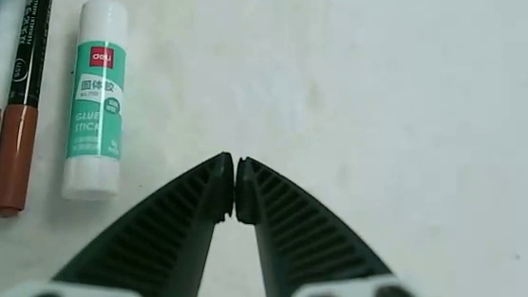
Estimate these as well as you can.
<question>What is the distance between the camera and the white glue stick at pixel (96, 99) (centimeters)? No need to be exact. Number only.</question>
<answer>17</answer>
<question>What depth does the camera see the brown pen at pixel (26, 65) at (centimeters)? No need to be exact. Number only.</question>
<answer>18</answer>
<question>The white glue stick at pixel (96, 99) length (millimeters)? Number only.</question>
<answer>85</answer>
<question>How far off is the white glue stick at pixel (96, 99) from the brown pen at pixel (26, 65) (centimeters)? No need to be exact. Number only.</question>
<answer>4</answer>
